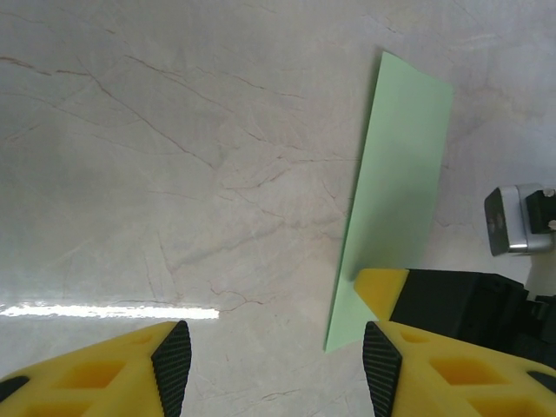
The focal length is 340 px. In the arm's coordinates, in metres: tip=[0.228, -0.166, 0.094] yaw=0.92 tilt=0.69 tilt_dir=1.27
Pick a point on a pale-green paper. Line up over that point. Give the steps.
Pale-green paper: at (400, 174)
Where the gripper would land: (167, 255)
Offset right in the image: about 0.169 m
Offset up in the image: about 0.022 m
Image right, in the arm's axes = (cos(yaw), sin(yaw)) = (cos(0.92), sin(0.92)) = (0.606, 0.796)
Image up, in the arm's axes = (-sin(yaw), cos(yaw)) = (-0.796, 0.606)
Move = offset right * image right + offset up * image up = 0.169 * (0.606, 0.796) + 0.022 * (-0.796, 0.606) = (0.085, 0.148) m
New position = tip + move = (0.228, -0.166) + (0.085, 0.148) = (0.313, -0.018) m
Distance to move = sqrt(0.085^2 + 0.148^2) = 0.171 m
Already lined up (within 0.02 m)? 0.171 >= 0.02, so no
